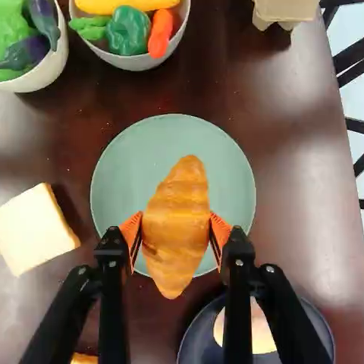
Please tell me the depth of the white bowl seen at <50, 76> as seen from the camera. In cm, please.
~26.7 centimeters
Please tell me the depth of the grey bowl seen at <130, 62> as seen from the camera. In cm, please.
~25.0 centimeters
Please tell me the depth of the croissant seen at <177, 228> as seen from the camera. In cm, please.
~15.1 centimeters
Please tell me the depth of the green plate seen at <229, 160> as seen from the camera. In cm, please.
~28.9 centimeters
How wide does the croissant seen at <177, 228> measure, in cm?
~5.9 centimeters
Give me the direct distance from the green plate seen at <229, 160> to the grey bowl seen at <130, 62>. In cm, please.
~20.2 centimeters
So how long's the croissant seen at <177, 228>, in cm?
~12.7 centimeters
